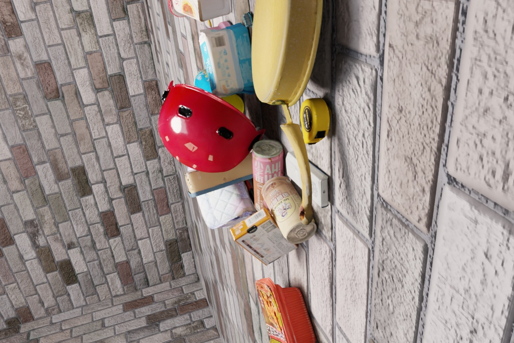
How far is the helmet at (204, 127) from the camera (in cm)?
84.6
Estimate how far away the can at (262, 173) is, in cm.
83.3
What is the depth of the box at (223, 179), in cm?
96.9
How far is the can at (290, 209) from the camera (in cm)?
76.1
